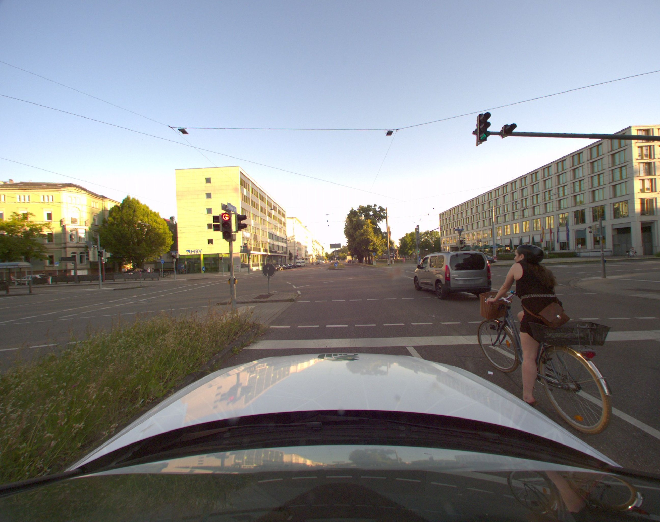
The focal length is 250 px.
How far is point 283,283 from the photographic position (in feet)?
60.0

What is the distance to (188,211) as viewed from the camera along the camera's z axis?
53628mm

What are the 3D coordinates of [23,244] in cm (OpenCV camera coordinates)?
(-4955, -234, 3938)

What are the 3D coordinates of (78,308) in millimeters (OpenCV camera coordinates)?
(-12210, 2304, 11769)

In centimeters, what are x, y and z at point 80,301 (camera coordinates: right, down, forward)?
(-1486, 239, 1444)

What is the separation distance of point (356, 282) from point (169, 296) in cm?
1149

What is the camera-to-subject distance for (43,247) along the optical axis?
39700 mm

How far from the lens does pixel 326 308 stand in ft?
27.4

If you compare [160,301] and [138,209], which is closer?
[160,301]

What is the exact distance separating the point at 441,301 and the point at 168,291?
57.4ft

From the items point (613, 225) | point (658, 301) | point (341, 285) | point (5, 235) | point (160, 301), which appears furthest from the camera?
point (613, 225)

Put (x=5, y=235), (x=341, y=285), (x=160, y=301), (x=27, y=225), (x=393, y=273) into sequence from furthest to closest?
1. (x=5, y=235)
2. (x=27, y=225)
3. (x=393, y=273)
4. (x=341, y=285)
5. (x=160, y=301)

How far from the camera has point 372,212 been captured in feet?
216

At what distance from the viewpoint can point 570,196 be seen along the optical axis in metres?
55.8

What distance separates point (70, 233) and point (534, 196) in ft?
341

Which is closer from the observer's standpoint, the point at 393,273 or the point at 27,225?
the point at 393,273

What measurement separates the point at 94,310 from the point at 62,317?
5.19 feet

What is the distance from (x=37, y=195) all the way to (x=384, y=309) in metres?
65.7

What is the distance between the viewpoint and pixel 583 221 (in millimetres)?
53314

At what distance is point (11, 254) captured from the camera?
128 ft

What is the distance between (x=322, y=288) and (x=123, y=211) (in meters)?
51.0

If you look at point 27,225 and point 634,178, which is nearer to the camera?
point 27,225

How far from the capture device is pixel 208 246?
53.5m
